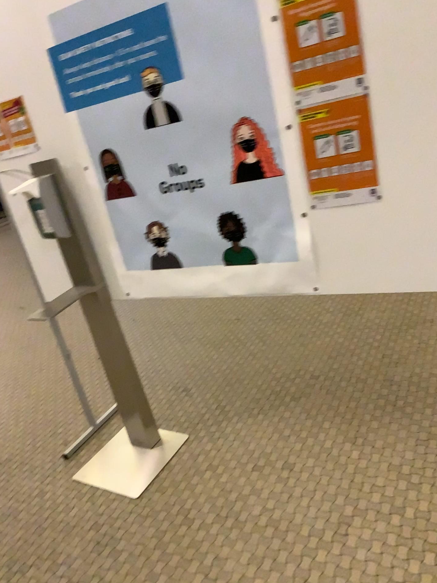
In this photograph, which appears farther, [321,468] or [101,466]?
[101,466]

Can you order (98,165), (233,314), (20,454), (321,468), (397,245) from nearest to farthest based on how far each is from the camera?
(397,245)
(98,165)
(321,468)
(20,454)
(233,314)

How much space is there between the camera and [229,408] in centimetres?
245

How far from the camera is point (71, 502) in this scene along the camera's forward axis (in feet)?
6.84

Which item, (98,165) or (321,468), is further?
(321,468)

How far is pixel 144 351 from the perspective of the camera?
3291mm

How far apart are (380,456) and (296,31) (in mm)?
1530

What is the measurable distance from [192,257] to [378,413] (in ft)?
3.61

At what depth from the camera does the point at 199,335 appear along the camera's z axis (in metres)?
3.34

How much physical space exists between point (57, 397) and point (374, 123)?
8.14ft

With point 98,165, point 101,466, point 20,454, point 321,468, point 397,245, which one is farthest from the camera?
point 20,454

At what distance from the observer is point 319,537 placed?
5.39 feet

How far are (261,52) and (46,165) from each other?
3.15 feet

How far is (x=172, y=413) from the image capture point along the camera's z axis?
2525 millimetres

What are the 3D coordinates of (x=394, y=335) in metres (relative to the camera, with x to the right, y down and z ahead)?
(0.97, 0.24, 2.70)

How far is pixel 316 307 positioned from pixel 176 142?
1966mm

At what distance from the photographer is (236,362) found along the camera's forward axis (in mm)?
2865

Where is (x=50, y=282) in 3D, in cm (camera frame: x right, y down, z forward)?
(-75, -4, 217)

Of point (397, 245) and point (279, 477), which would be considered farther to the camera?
point (279, 477)

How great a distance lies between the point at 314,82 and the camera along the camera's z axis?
1341mm

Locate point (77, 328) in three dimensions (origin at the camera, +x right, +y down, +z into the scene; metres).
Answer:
(-1.14, 0.30, 3.96)

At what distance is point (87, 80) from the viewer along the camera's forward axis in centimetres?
166

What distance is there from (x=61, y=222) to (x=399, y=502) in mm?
1604
